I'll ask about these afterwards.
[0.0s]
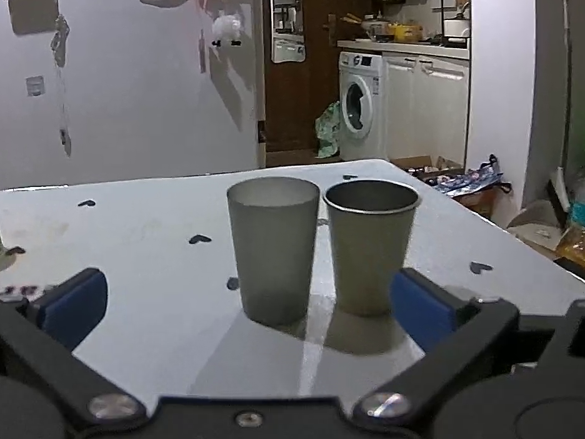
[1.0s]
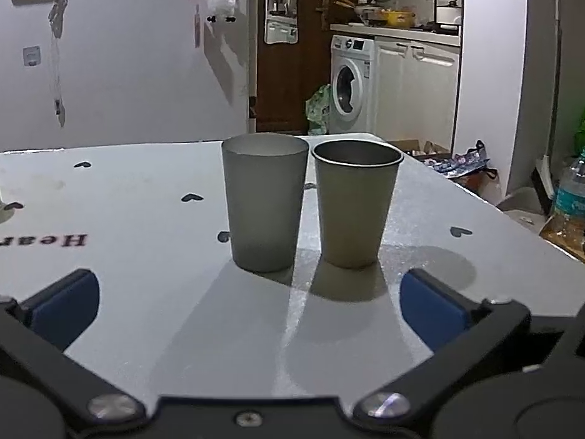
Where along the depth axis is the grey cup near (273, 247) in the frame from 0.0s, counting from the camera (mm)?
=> 352 mm
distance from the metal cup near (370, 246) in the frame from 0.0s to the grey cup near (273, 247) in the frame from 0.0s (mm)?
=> 76 mm
